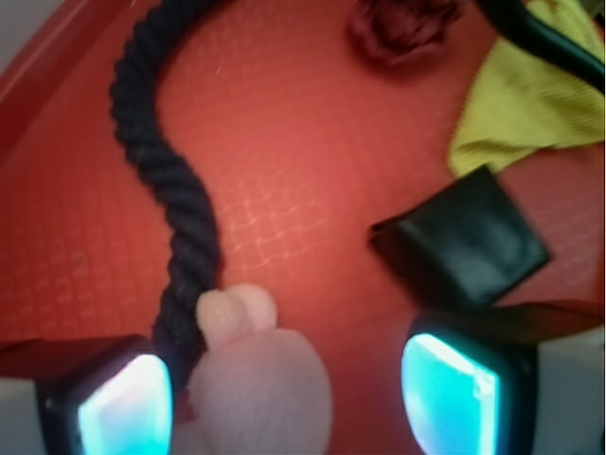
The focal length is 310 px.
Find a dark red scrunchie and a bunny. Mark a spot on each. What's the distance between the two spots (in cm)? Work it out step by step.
Dark red scrunchie: at (402, 28), depth ≈ 11.3 cm
Bunny: at (260, 389), depth ≈ 8.4 cm
Gap in the image plane ≈ 13.0 cm
Depth gap = 11.3 - 8.4 = 2.9 cm
Total distance = √(gap in the image plane² + depth gap²) = √(13.0² + 2.9²) = 13.3 cm
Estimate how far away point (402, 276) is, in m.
0.109
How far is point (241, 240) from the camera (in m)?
0.115
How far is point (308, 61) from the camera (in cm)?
13.1
